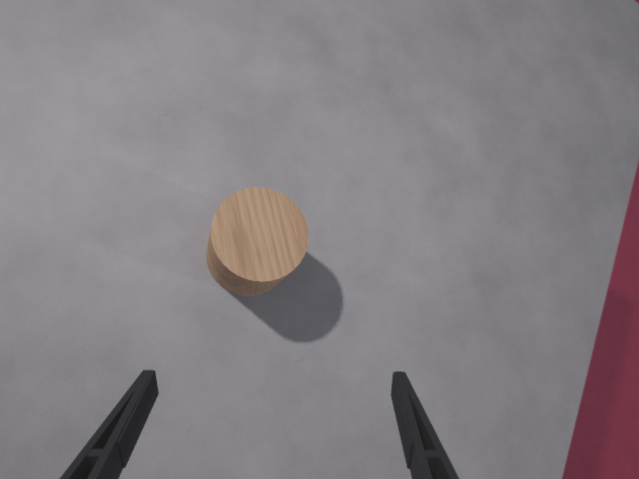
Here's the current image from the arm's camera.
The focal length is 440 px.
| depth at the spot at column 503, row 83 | 0.403 m |
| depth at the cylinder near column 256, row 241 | 0.242 m |
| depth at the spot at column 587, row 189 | 0.398 m |
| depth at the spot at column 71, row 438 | 0.239 m |
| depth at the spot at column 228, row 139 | 0.311 m |
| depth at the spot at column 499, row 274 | 0.346 m |
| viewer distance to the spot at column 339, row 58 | 0.358 m |
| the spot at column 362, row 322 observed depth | 0.304 m |
